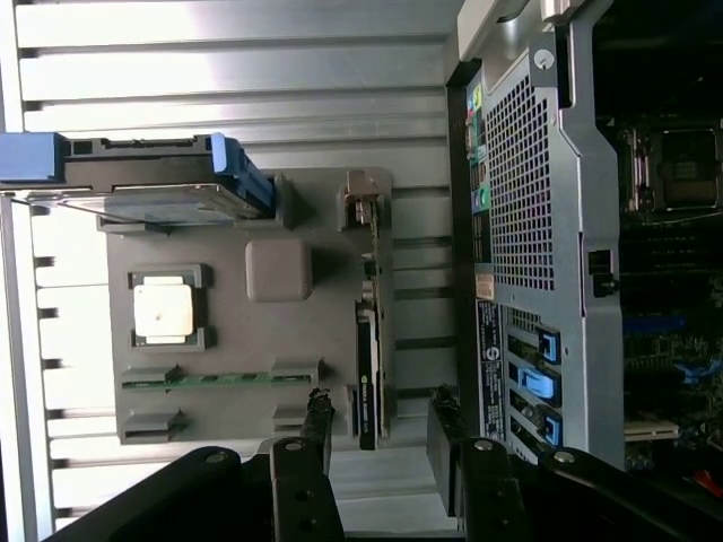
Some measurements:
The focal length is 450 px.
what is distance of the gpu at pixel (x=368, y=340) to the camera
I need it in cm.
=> It's roughly 26.9 centimetres from the lens.
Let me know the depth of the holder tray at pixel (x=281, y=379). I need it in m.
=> About 0.319 metres.
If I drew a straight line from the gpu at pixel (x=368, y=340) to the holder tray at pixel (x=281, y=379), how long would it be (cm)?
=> It comes to 8.7 centimetres.
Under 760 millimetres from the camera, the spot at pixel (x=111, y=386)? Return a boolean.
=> True
